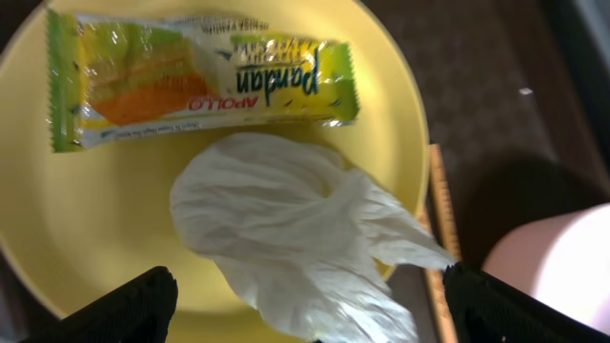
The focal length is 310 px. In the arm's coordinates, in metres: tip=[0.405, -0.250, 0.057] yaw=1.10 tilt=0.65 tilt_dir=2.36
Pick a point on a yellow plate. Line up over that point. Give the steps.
Yellow plate: pixel (88, 230)
Where the gripper would land: (288, 267)
Gap right in the picture ≈ -0.082 m
Gap up in the picture ≈ 0.014 m
Picture right, in the arm's axes = (cos(yaw), sin(yaw)) = (cos(1.10), sin(1.10)) = (0.454, 0.891)
Picture up, in the arm's axes = (-sin(yaw), cos(yaw)) = (-0.891, 0.454)
Move = gap right × picture right + gap up × picture up = -0.082 × (0.454, 0.891) + 0.014 × (-0.891, 0.454) = (-0.050, -0.067) m
New position = tip + move = (0.405, -0.250) + (-0.050, -0.067) = (0.355, -0.317) m
Length of the move = √((-0.050)² + (-0.067)²) = 0.084 m
Lined up already (within 0.02 m)? 0.084 ≥ 0.02, so no
